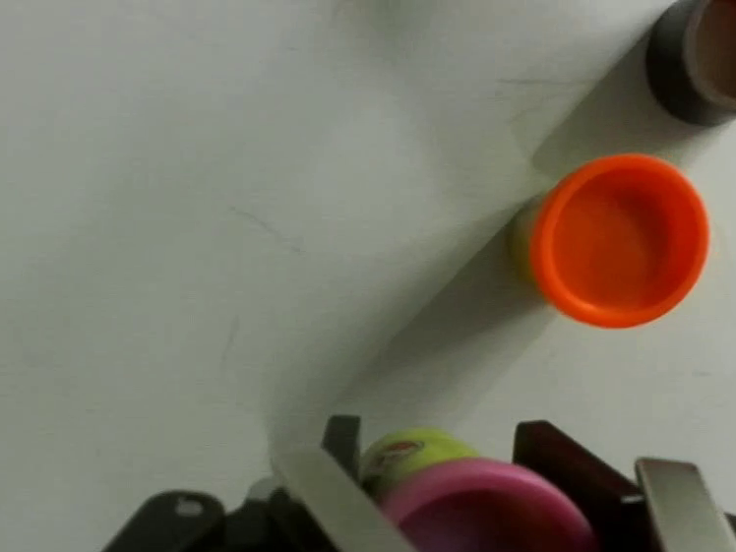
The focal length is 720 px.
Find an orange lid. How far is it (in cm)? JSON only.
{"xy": [618, 244], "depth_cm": 22.1}
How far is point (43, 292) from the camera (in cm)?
26.9
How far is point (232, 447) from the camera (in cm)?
27.7
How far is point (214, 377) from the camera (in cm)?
27.4
